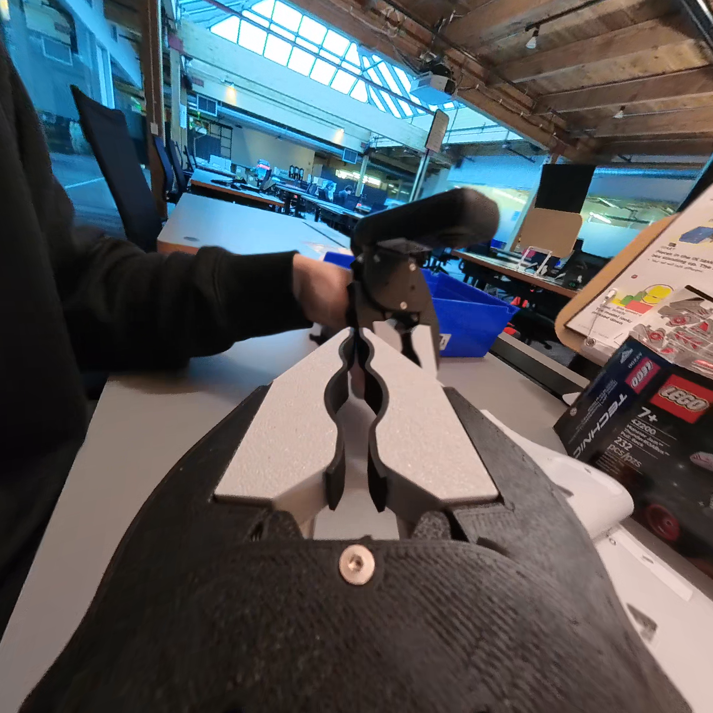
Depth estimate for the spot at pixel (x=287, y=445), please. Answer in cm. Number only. 7.5
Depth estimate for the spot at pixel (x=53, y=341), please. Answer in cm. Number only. 18.1
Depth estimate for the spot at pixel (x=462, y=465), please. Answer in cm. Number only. 7.0
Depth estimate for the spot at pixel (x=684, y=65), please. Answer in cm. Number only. 376.7
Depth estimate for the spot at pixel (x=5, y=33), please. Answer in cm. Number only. 316.3
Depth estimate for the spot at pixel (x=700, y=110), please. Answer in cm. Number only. 442.8
